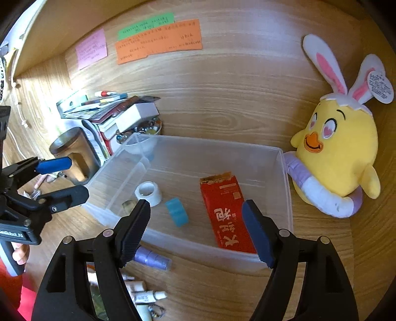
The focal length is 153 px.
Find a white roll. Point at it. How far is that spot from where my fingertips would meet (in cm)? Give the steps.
Where the fingertips would meet: at (197, 206), depth: about 12.9 cm
White roll: at (148, 192), depth: about 23.6 cm
Ahead = object depth - fingertip depth = 23.6 - 12.9 = 10.7 cm
Right of the fingertips: about -7.7 cm
Down from the fingertips: about 1.1 cm
Straight-line distance = sqrt(ahead^2 + right^2 + down^2) = sqrt(10.7^2 + (-7.7)^2 + 1.1^2) = 13.2 cm
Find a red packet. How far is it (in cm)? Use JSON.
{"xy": [226, 211], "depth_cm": 19.9}
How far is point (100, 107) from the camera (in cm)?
26.0
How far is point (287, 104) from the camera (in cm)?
23.4
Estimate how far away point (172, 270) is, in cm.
15.8
